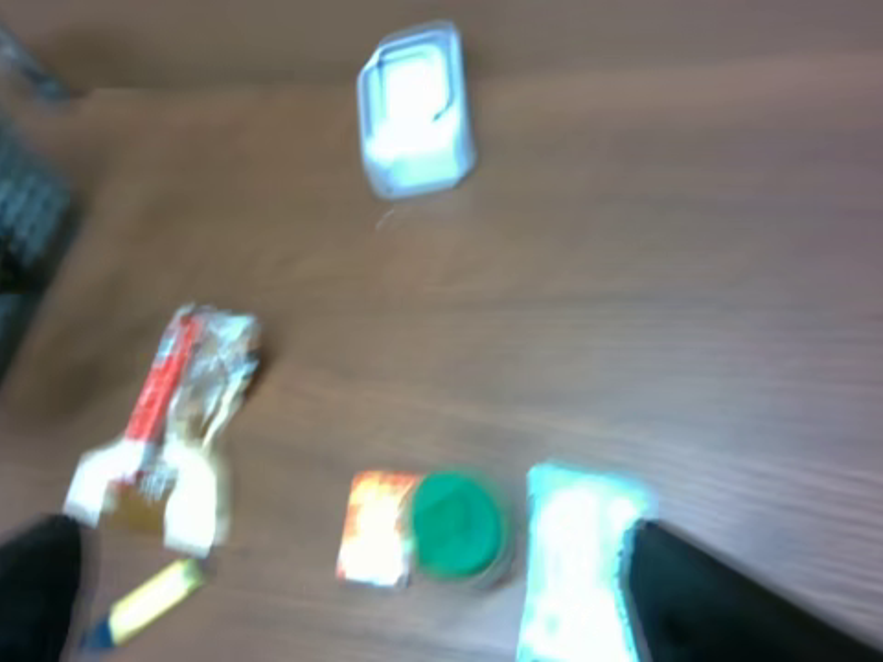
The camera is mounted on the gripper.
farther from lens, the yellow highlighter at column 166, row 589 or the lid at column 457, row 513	The yellow highlighter.
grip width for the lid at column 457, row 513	0.06 metres.
